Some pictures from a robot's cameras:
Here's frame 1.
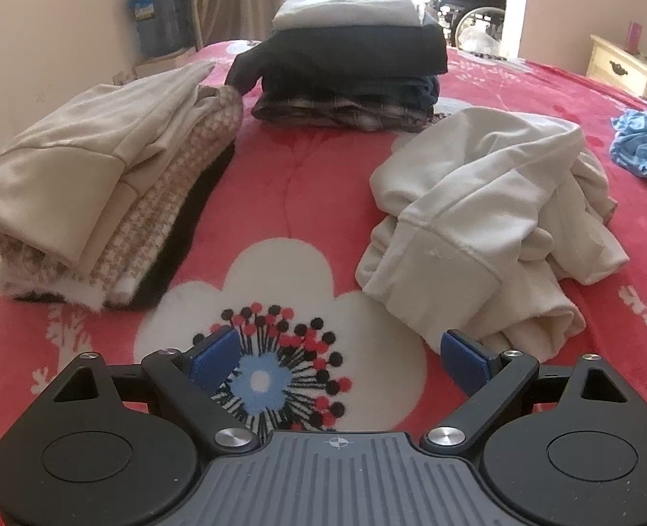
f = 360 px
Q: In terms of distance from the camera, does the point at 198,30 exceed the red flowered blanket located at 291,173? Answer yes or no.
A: Yes
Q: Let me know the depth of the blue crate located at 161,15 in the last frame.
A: 122.0cm
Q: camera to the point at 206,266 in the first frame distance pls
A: 32.3cm
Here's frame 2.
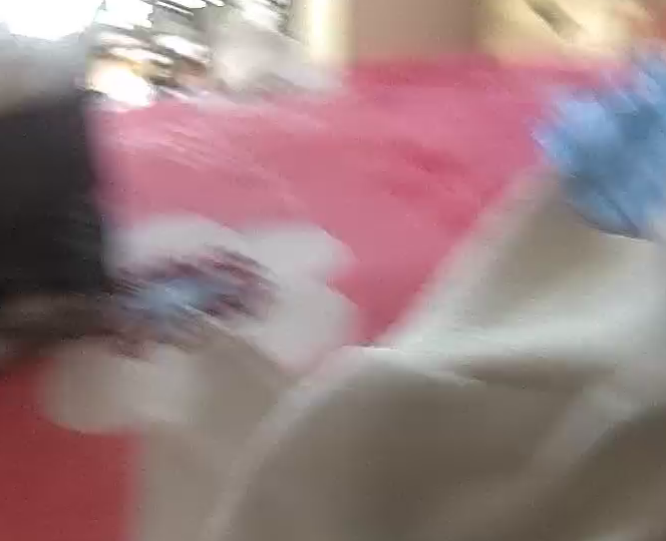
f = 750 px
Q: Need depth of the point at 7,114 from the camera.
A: 40.8cm
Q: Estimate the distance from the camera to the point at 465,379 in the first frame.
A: 10.9cm
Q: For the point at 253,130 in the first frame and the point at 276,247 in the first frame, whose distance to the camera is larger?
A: The point at 253,130 in the first frame
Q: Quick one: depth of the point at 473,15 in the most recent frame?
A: 181.5cm
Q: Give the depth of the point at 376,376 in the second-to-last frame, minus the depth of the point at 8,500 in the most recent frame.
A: -10.3cm
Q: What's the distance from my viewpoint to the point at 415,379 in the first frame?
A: 24.1cm
